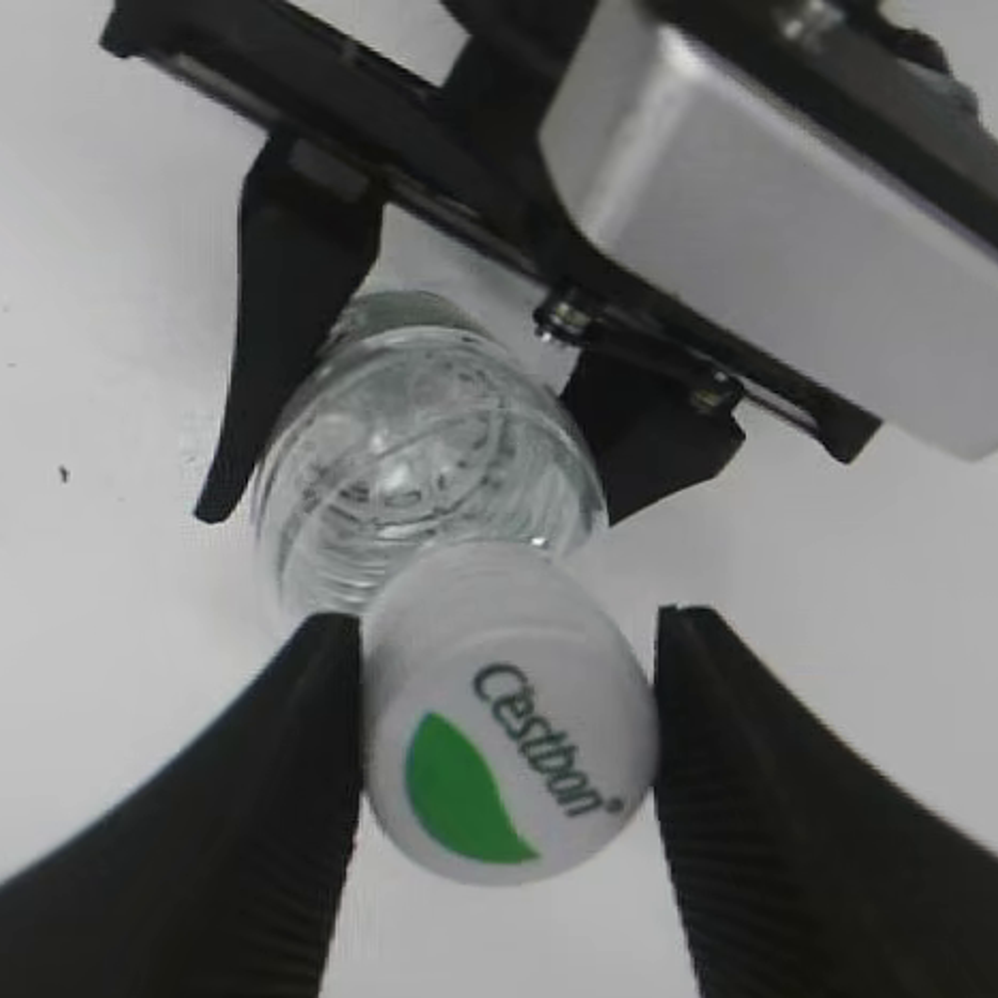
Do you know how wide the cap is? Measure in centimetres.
2.9 cm

